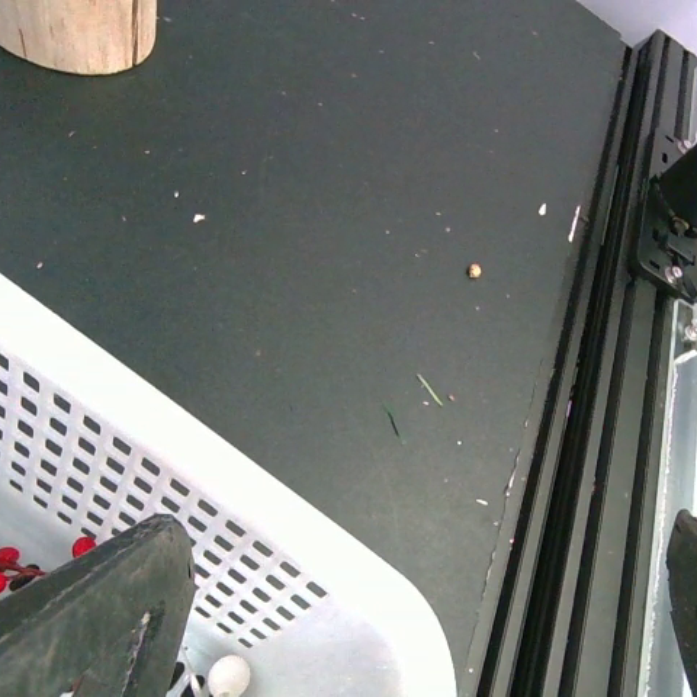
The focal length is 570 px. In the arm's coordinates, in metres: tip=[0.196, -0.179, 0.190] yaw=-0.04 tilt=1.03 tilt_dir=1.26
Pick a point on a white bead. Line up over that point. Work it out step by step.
White bead: pixel (228, 675)
Going straight down, the gripper lands at: (302, 607)
Error right in the image ≈ -0.012 m
Error up in the image ≈ -0.020 m
Image right, in the arm's axes = (cos(yaw), sin(yaw)) = (cos(-0.04), sin(-0.04)) = (0.999, -0.040)
Image up, in the arm's axes = (-sin(yaw), cos(yaw)) = (0.040, 0.999)
Move = error right · image right + error up · image up = -0.012 · (0.999, -0.040) + (-0.020) · (0.040, 0.999) = (-0.013, -0.019) m
New position = tip + move = (0.196, -0.179) + (-0.013, -0.019) = (0.183, -0.198) m
Distance to move = √((-0.013)² + (-0.019)²) = 0.023 m
Lined up before the move (within 0.02 m)? 0.023 ≥ 0.02, so no
